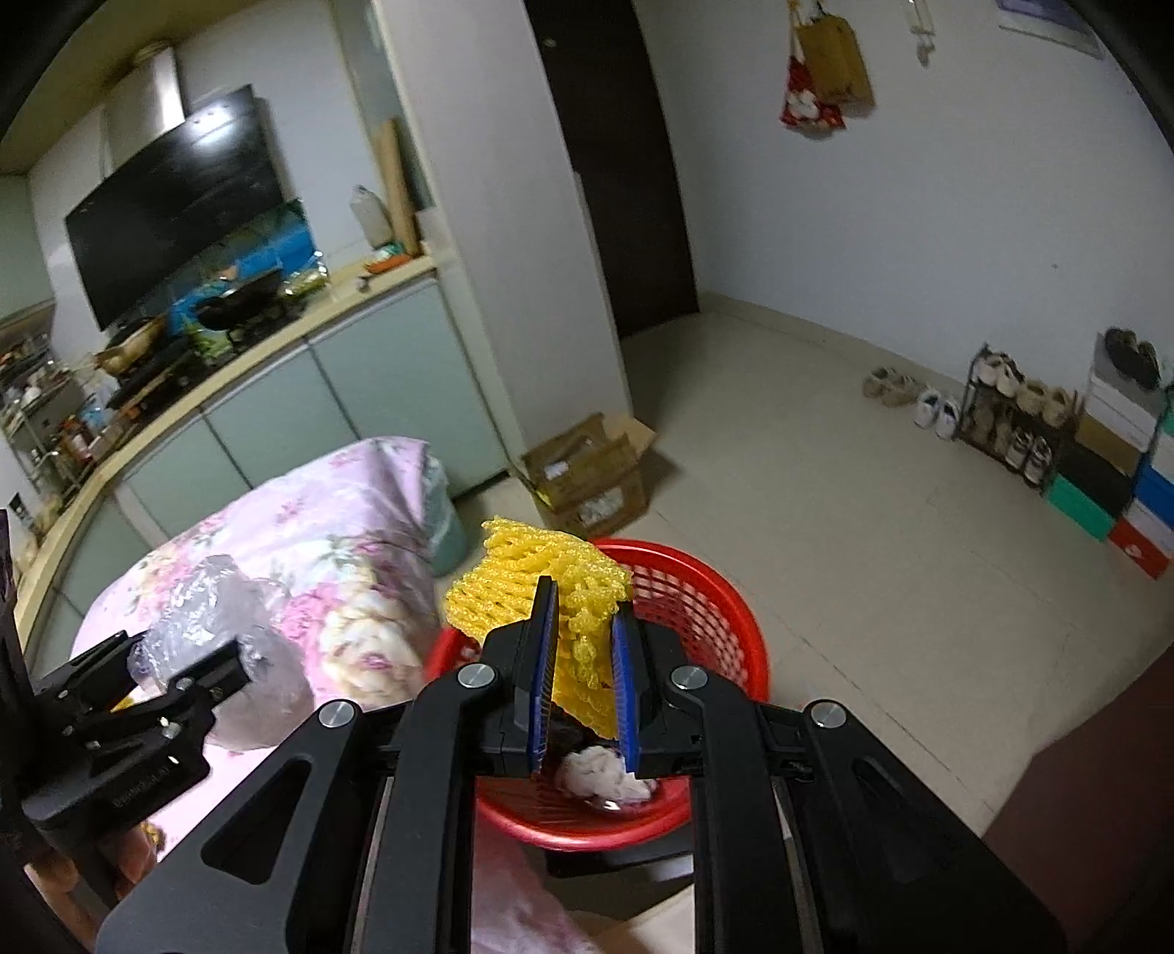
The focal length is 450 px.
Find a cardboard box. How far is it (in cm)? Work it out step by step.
Pixel: (585, 478)
Edges: (539, 510), (652, 444)
Apparent span = sqrt((652 - 539)^2 + (510 - 444)^2) = 131 px
Real span: about 32.2 cm
Depth = focal length * real span / apparent span = 450 * 32.2 / 131 = 110.6 cm
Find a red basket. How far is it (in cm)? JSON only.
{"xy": [682, 594], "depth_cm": 29.6}
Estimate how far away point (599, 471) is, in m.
1.089
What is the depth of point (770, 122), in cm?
123.5
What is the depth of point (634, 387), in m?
1.774
